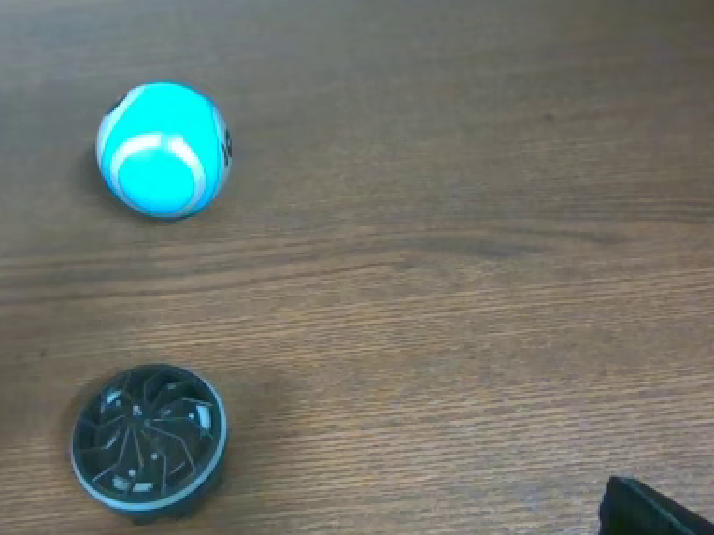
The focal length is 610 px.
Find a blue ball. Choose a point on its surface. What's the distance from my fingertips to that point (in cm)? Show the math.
Where the fingertips would meet: at (273, 516), depth ≈ 9.5 cm
Blue ball: at (161, 133), depth ≈ 25.2 cm
Forward = object depth − fingertip depth = 25.2 − 9.5 = 15.7 cm
Right of the fingertips ≈ -4.7 cm
Down from the fingertips ≈ -10.1 cm
Straight-line distance = √(forward² + right² + down²) = √(15.7² + (-4.7)² + (-10.1)²) = 19.3 cm
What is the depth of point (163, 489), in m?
0.192
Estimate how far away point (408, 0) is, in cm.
41.6
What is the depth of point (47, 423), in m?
0.233
